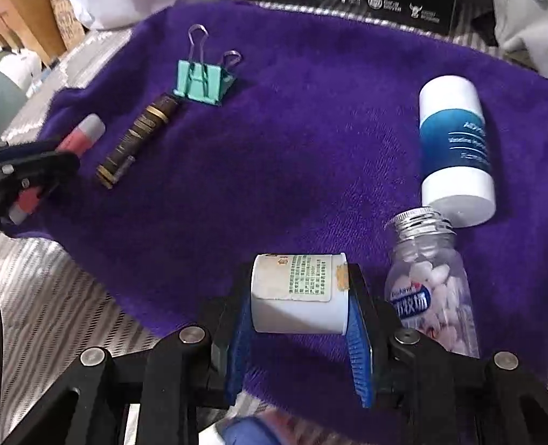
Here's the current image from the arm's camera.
> Could you estimate how far the point at (177, 126) is from the camera?
0.216 m
> What's the distance from my viewpoint to the point at (258, 81)?
0.218 m
> Estimate the distance from the camera to the point at (231, 44).
0.231 m
> Can you estimate how far the point at (288, 261) is from the point at (414, 83)?
0.148 m
> I'm trying to figure out if the point at (331, 24) or the point at (288, 261) is closer to the camera. Which?
the point at (288, 261)
> How far off is the point at (477, 69) from whoever took this picture?
0.154 m
> distance from the point at (258, 81) to the point at (177, 126)?
0.065 m
